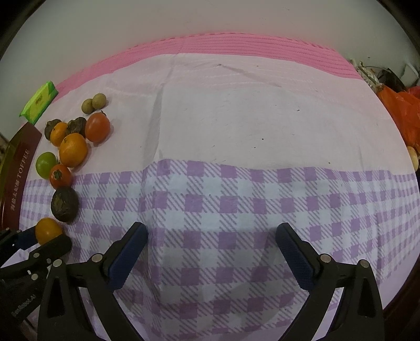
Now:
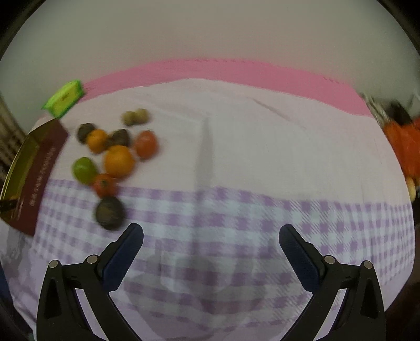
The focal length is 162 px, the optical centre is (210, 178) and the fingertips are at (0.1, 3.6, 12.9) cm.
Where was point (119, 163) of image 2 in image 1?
[71, 151]
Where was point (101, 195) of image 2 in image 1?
[55, 186]
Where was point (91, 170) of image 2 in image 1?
[52, 164]
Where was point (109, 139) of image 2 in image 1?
[67, 129]
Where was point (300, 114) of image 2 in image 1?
[274, 75]
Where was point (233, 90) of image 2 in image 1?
[196, 59]
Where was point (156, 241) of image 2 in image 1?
[103, 230]
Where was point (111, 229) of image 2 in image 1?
[67, 220]
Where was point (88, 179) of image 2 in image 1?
[48, 173]
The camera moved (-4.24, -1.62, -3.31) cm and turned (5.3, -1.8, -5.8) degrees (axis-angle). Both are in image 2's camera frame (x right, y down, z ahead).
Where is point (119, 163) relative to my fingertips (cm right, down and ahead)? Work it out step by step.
In image 1: (71, 151)
Lens distortion: too large to triangulate
Estimated depth ~ 16.8 cm
Right of the camera ~ -10.6 cm
Down from the camera ~ -1.7 cm
Offset = (right, down, depth) - fingertips = (-10.6, -1.7, 16.8) - (0.1, 3.6, 12.9) = (-10.7, -5.3, 3.9) cm
Between the fingers? no
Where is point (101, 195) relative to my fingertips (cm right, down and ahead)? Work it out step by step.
In image 1: (55, 186)
Lens distortion: too large to triangulate
Estimated depth ~ 15.7 cm
Right of the camera ~ -12.6 cm
Down from the camera ~ 2.0 cm
Offset = (right, down, depth) - fingertips = (-12.6, 2.0, 15.7) - (0.1, 3.6, 12.9) = (-12.7, -1.6, 2.8) cm
Between the fingers? no
